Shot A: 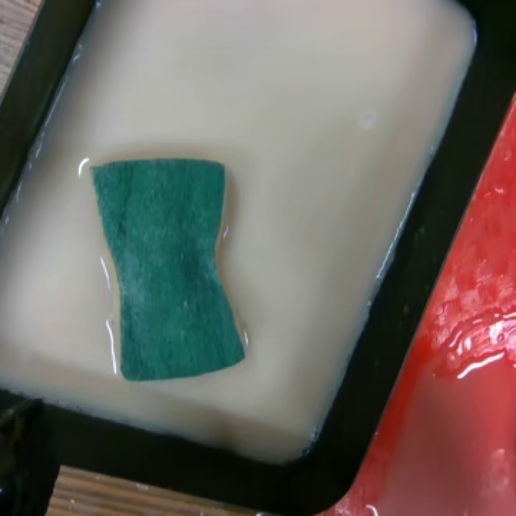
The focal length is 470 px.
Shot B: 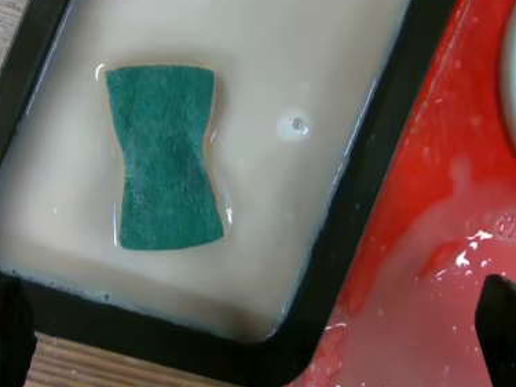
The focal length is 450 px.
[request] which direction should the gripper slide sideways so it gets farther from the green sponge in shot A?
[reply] right
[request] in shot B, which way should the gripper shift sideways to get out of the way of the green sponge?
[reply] right
